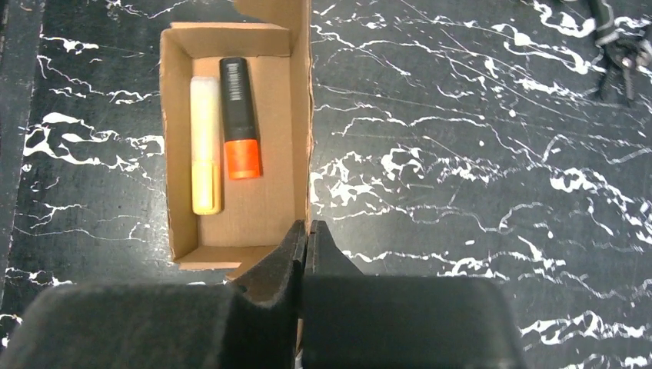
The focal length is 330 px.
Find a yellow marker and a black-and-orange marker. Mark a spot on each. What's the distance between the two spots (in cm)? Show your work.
Yellow marker: at (204, 118), depth: about 28.0 cm
Black-and-orange marker: at (238, 118), depth: about 28.0 cm
Difference across the image: about 2.8 cm
Depth difference = 28.0 - 28.0 = 0.0 cm
Straight-line distance = sqrt(difference across the image^2 + depth difference^2) = sqrt(2.8^2 + 0.0^2) = 2.8 cm
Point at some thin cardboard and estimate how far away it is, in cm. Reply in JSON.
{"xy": [224, 240], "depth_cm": 29.4}
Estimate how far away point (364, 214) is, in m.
0.321
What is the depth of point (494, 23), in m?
0.346
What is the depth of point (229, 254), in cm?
27.9
